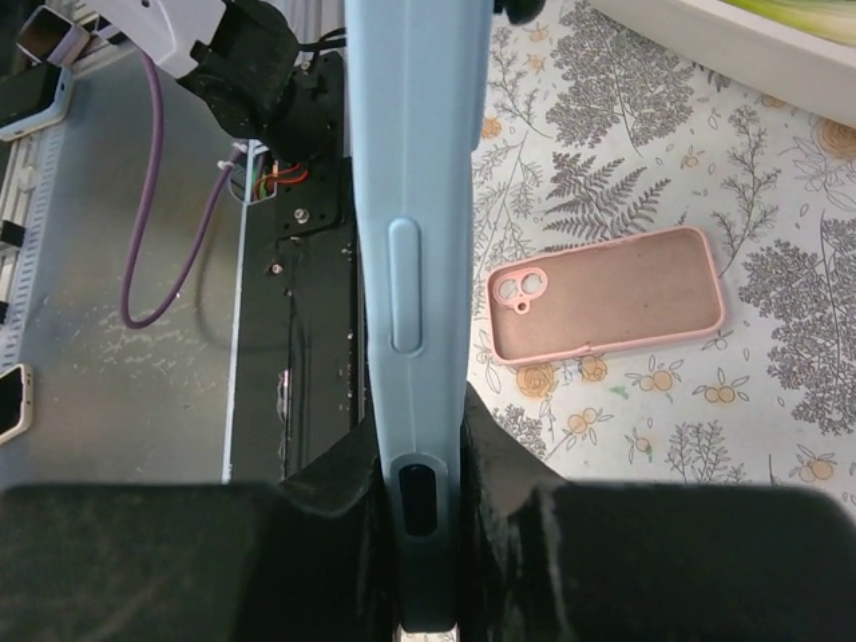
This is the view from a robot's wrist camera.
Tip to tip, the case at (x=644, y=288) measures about 0.153 metres.
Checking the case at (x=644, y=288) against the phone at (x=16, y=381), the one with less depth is the case.
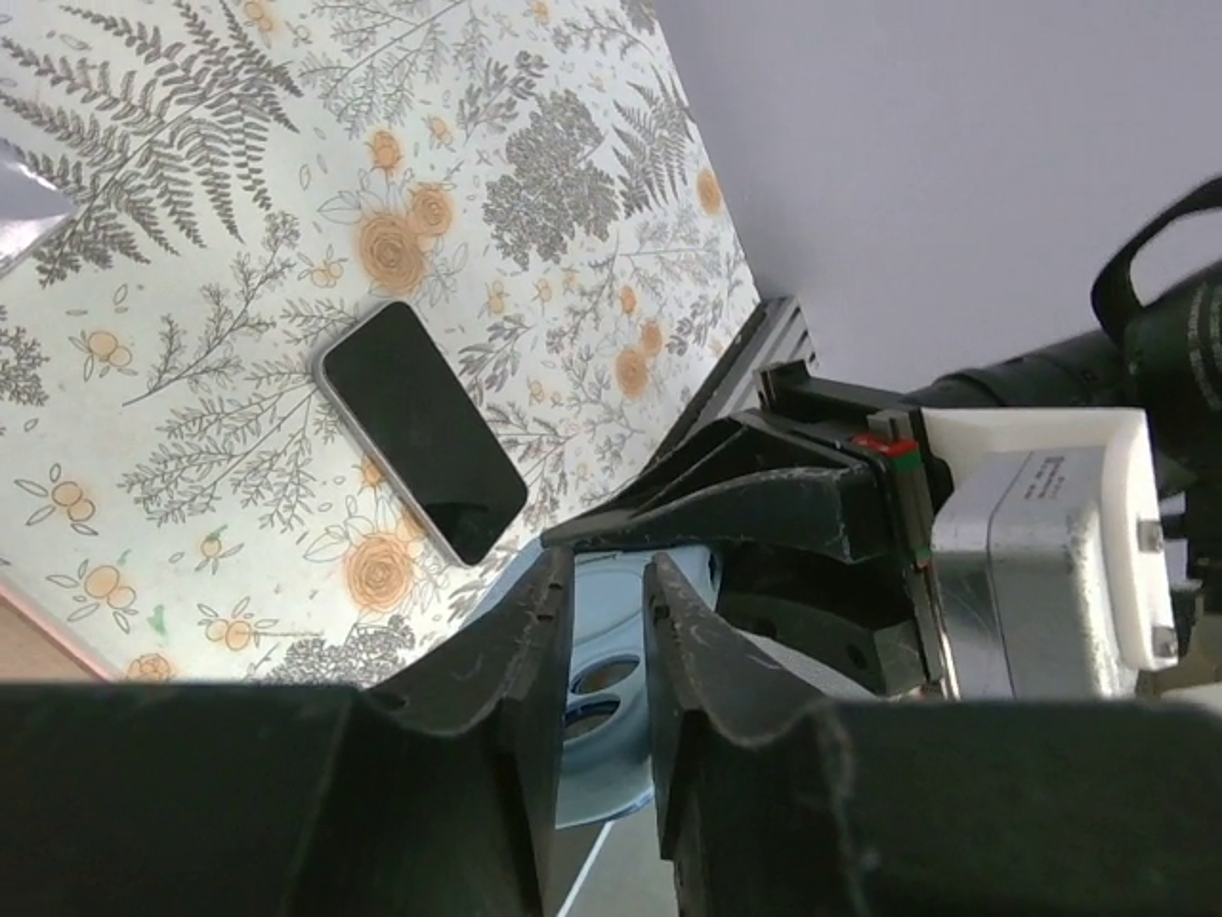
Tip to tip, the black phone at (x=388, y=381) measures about 0.145 metres.
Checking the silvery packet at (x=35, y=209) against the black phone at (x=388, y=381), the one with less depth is the silvery packet.
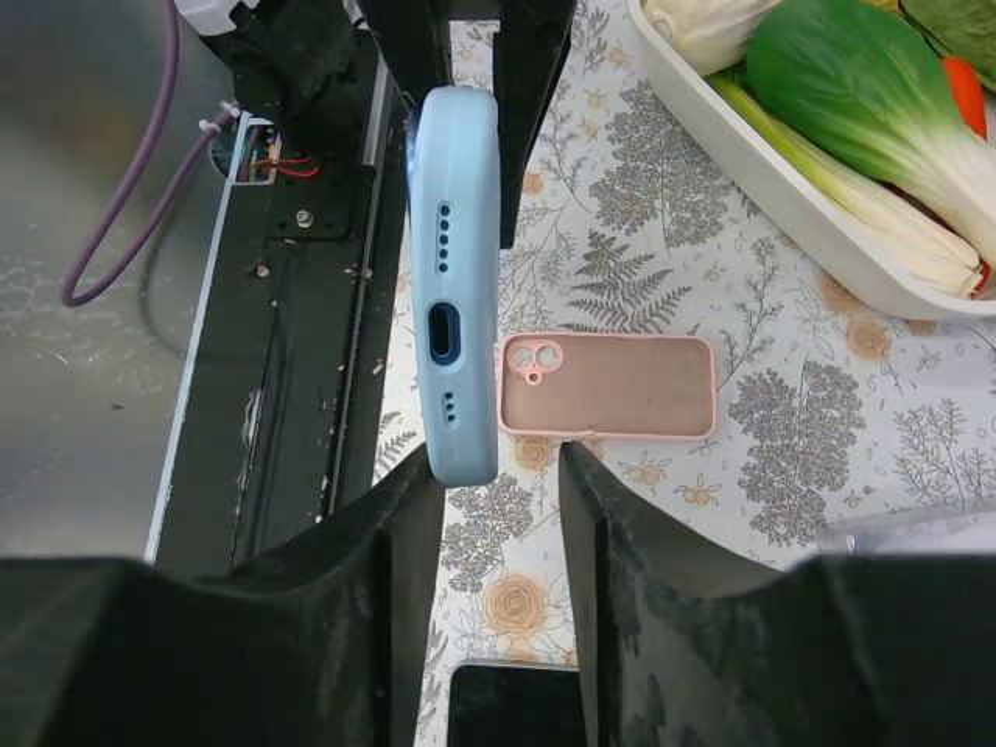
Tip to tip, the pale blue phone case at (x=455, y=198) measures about 0.072 metres.
